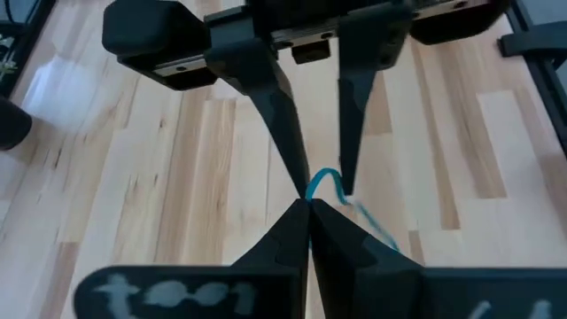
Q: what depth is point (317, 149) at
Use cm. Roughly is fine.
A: About 31 cm.
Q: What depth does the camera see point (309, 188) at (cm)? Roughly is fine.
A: It's roughly 14 cm from the lens.
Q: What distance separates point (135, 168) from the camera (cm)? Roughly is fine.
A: 35 cm, roughly.
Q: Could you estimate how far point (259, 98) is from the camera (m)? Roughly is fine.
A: Maybe 0.13 m.
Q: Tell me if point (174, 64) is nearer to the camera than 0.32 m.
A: yes
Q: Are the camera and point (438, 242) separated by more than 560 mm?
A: no
